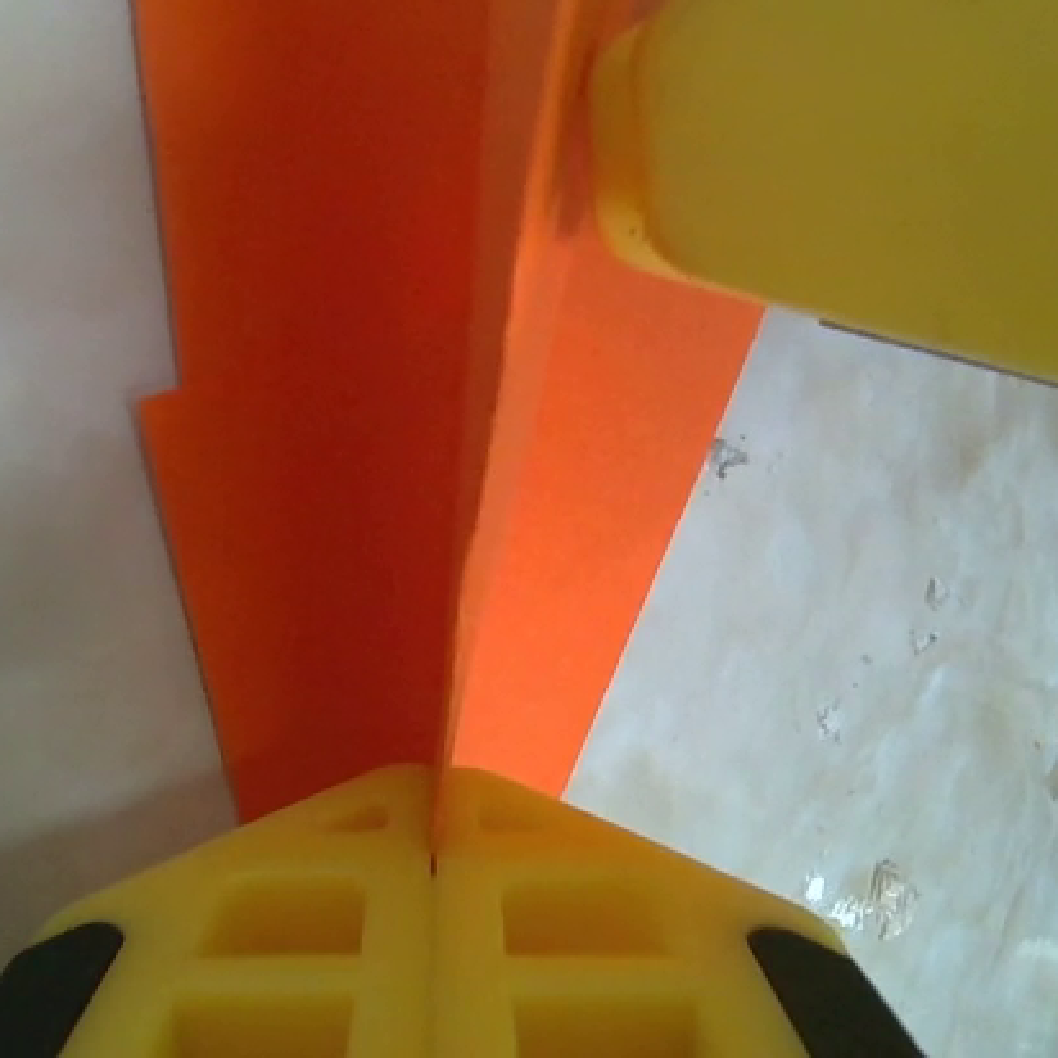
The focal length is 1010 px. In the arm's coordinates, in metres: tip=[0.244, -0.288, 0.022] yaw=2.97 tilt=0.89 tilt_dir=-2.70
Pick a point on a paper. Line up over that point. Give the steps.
Paper: pixel (317, 342)
Where the gripper would land: (370, 795)
Gap right in the picture ≈ -0.008 m
Gap up in the picture ≈ 0.044 m
Picture right, in the arm's axes = (cos(yaw), sin(yaw)) = (cos(2.97), sin(2.97)) = (-0.985, 0.171)
Picture up, in the arm's axes = (-sin(yaw), cos(yaw)) = (-0.171, -0.985)
Move = gap right · picture right + gap up · picture up = -0.008 · (-0.985, 0.171) + 0.044 · (-0.171, -0.985) = (0.000, -0.045) m
New position = tip + move = (0.244, -0.288) + (0.000, -0.045) = (0.244, -0.333) m
Length of the move = √(0.000² + (-0.045)²) = 0.045 m
Lined up already (within 0.02 m)? 0.045 ≥ 0.02, so no
